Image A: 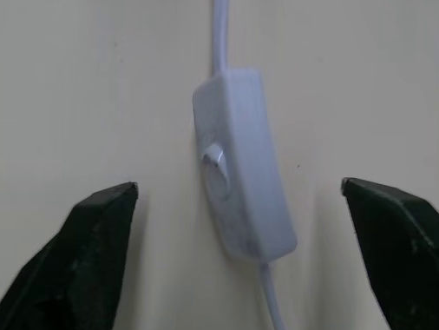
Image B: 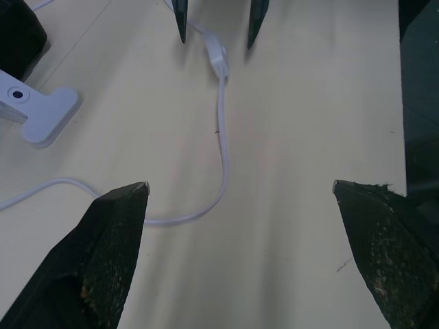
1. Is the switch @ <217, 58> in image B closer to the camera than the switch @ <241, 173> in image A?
no
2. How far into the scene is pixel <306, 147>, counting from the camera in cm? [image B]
23.9
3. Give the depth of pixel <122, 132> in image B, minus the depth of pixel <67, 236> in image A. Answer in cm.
20.1
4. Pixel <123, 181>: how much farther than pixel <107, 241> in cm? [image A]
4.5
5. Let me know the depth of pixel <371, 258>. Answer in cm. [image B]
7.7
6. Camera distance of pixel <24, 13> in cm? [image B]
30.2
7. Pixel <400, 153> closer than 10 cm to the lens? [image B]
no
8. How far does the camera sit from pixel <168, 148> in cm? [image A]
12.4
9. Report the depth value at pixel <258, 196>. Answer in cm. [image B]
22.2
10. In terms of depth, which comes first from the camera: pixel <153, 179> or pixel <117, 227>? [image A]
pixel <117, 227>
